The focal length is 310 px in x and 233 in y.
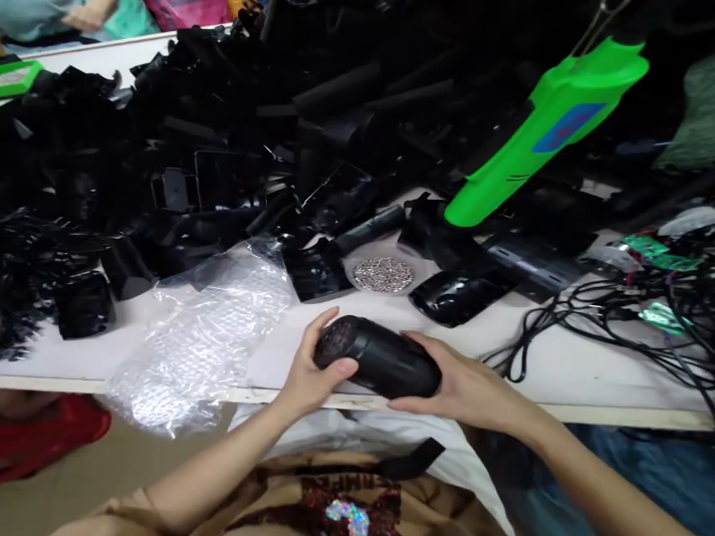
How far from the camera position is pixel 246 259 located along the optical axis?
39.9cm

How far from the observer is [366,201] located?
1.550 feet

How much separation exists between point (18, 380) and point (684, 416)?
30.99 inches

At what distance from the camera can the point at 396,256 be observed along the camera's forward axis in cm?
44.8

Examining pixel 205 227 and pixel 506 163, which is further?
pixel 205 227

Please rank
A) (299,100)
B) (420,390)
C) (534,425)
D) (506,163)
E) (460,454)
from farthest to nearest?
(460,454) → (299,100) → (420,390) → (534,425) → (506,163)

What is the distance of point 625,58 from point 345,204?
0.33 m

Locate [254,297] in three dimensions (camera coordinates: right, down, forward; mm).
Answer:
(-143, 53, 414)

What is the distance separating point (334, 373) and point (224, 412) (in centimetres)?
20.3

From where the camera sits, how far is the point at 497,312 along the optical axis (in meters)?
0.44

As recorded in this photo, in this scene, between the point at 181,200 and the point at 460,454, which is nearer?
the point at 181,200

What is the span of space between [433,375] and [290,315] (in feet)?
0.64

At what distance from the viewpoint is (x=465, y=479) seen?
433 millimetres

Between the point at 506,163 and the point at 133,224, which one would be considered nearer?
the point at 506,163

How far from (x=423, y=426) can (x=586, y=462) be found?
9.51 inches

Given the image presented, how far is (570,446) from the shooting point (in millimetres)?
278

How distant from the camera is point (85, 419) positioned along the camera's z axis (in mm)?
866

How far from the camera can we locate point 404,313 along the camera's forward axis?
42.7 centimetres

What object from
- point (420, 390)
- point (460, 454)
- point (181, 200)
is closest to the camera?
point (420, 390)

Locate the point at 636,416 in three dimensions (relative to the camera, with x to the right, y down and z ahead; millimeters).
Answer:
(276, 199, 376)

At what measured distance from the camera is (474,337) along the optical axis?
1.351 ft

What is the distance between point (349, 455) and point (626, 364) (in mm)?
342

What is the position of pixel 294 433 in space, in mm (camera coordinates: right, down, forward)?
(-98, 334, 472)
